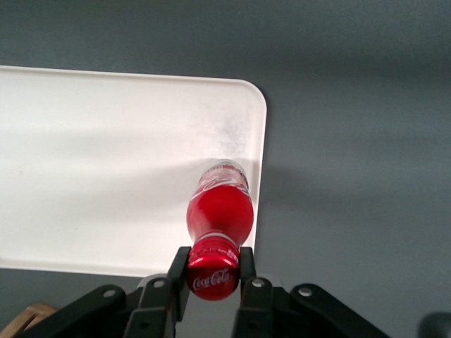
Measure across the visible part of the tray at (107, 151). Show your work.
Real size ≈ 27.1 cm
Edges: (122, 274), (134, 74)
Size in the image = √((134 - 122)² + (274 - 74)²) = 200 px
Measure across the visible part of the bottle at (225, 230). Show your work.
Real size ≈ 4.3 cm
Edges: (188, 230), (250, 230)
Size in the image = 250 - 188 = 62 px
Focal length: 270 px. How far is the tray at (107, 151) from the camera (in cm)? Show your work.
Distance from the camera = focal length · real size / size in the image = 270 · 27.1 / 200 = 36.6 cm
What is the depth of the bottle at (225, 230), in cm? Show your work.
Distance from the camera = focal length · real size / size in the image = 270 · 4.3 / 62 = 18.7 cm
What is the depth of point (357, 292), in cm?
38.8
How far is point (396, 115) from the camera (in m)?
0.324
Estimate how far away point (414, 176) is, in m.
0.343
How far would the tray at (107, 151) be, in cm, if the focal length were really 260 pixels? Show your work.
Distance from the camera = focal length · real size / size in the image = 260 · 27.1 / 200 = 35.2 cm
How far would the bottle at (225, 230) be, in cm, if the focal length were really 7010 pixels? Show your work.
Distance from the camera = focal length · real size / size in the image = 7010 · 4.3 / 62 = 486.2 cm
